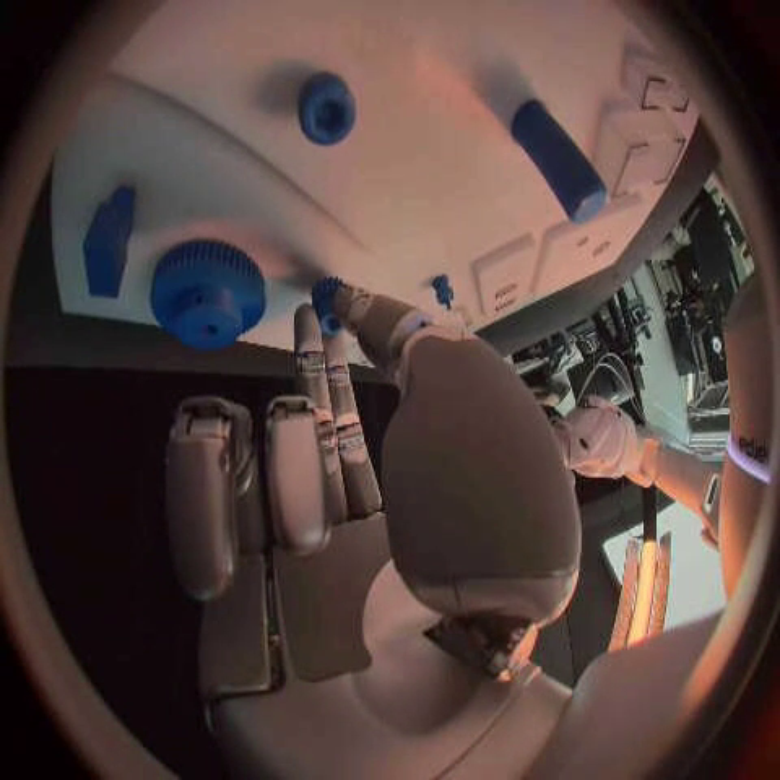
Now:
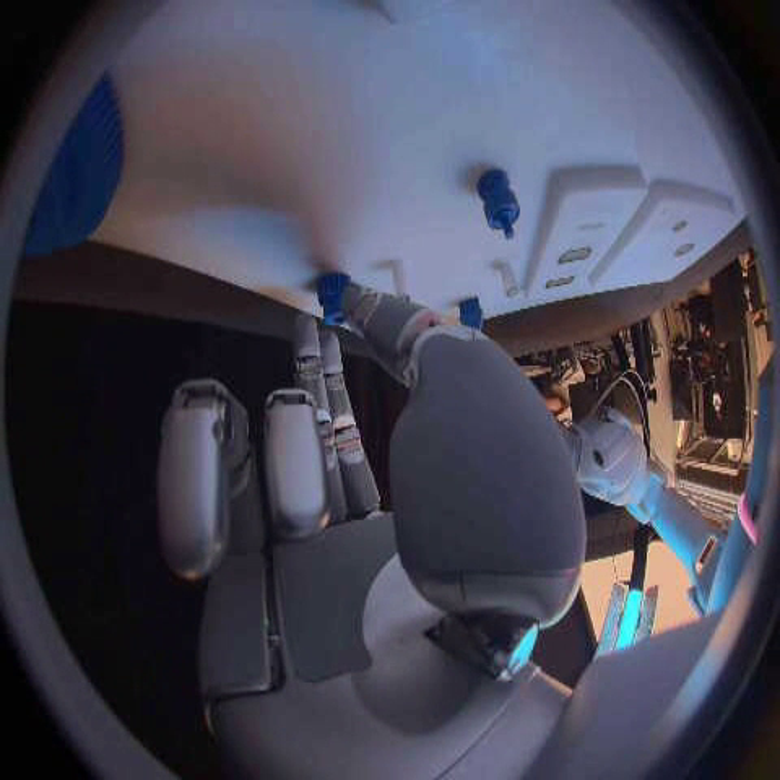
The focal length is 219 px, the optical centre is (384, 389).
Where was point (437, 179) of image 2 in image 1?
[409, 288]
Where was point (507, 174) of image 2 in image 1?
[446, 273]
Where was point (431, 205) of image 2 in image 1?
[408, 297]
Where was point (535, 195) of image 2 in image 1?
[466, 274]
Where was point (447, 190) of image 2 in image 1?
[415, 290]
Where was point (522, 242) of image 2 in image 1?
[468, 294]
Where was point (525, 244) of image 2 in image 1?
[471, 293]
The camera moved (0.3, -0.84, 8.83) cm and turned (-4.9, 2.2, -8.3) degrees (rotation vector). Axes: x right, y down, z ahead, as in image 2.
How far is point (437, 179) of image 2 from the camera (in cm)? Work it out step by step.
Match in image 1: (409, 288)
Lens distortion: too large to triangulate
Estimated depth ≈ 6.8 cm
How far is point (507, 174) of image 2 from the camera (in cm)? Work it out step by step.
Match in image 1: (446, 273)
Lens distortion: too large to triangulate
Estimated depth ≈ 6.3 cm
